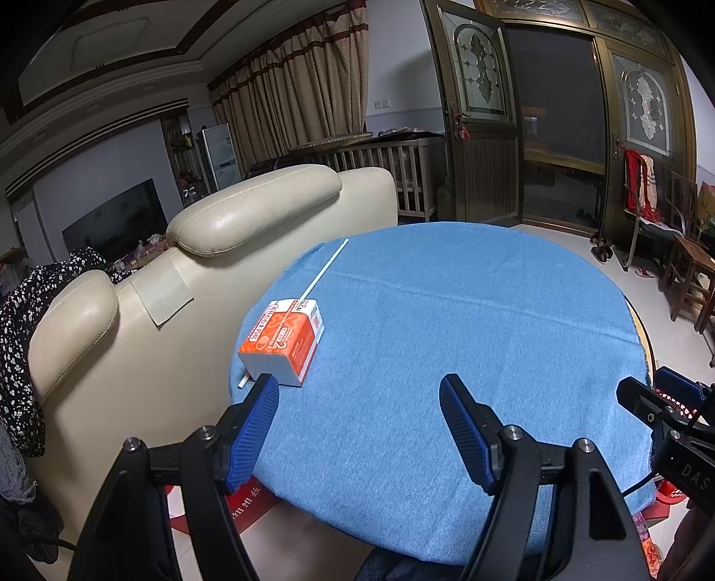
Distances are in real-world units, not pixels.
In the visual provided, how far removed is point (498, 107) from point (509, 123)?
0.578 feet

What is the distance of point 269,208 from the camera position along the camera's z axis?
1.983ft

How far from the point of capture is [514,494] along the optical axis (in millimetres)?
50

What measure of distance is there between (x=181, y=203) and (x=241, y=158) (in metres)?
1.15

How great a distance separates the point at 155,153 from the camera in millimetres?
2658

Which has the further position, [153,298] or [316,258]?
[316,258]

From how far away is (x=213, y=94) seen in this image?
116.37 inches

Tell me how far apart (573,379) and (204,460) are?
0.43 meters

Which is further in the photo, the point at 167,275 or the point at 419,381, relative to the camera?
the point at 167,275

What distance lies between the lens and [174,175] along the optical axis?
3.05 metres

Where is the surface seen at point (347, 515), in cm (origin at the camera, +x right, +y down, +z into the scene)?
(-0.9, 22.1, 23.1)

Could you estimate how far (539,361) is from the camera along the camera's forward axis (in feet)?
1.12

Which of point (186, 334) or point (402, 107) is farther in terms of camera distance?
point (402, 107)

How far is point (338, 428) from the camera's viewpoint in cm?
32.7

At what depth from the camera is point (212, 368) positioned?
1.929 feet

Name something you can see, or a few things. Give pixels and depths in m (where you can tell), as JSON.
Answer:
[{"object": "wooden crib", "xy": [393, 169]}, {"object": "cream leather sofa", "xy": [201, 277], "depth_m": 0.539}, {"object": "blue cloth", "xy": [447, 357], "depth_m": 0.390}, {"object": "thin white stick", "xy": [324, 269], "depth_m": 0.688}]

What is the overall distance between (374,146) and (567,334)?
2.17 metres

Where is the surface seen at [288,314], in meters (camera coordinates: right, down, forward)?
(-0.108, 0.012, 0.424)
